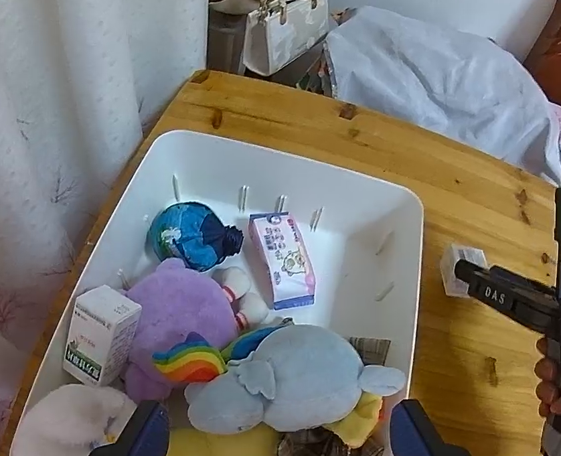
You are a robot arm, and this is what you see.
Operator: Is the spot at pixel (543, 209) nearer the camera than the spot at pixel (545, 324), or is it the reverse?
Robot: the spot at pixel (545, 324)
Operator: depth from camera for the spot at pixel (466, 147)
Robot: 0.542 meters
Operator: Is the spot at pixel (543, 251) set back farther from the camera than the spot at pixel (375, 311)? Yes or no?
Robot: yes
Operator: Who is nearer to the camera, the spot at pixel (539, 229) or the spot at pixel (357, 270)?
Robot: the spot at pixel (357, 270)
